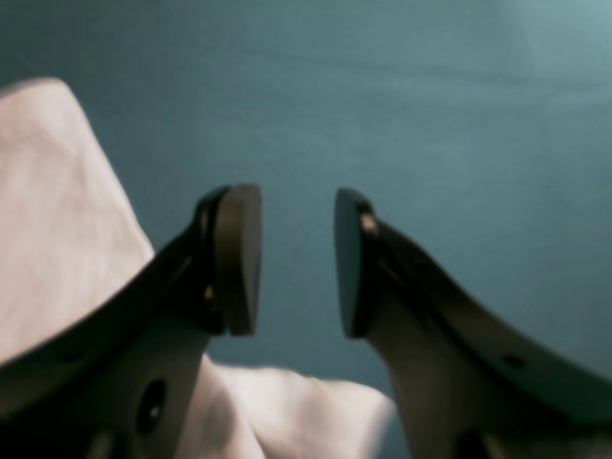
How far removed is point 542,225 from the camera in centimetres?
25.4

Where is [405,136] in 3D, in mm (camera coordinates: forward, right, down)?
(251, 70, -66)

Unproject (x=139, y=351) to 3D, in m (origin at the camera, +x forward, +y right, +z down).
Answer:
(0.061, -0.030, 0.022)

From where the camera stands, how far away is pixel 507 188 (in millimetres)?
257

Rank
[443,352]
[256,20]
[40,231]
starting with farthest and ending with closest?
[256,20]
[40,231]
[443,352]

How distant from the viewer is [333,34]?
0.863ft

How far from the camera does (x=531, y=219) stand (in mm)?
253

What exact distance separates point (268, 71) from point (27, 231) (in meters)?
0.175

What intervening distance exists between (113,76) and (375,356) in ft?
0.758

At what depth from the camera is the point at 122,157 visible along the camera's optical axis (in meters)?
0.201

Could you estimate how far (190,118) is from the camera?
218 millimetres

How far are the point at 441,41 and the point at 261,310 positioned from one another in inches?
10.11

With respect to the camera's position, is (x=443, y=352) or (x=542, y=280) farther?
(x=542, y=280)

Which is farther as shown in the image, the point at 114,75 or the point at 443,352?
the point at 114,75

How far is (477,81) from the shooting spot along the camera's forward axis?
0.934ft

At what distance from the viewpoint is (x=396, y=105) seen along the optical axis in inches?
10.17

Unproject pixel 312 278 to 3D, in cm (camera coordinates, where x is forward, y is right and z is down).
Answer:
(20.4, 0.4, 2.8)

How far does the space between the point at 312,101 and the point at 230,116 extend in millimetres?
58

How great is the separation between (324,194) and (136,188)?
0.369 ft

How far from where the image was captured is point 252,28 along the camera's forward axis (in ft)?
0.813

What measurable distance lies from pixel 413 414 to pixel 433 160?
0.205m

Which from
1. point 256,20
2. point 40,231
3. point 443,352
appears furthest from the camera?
point 256,20
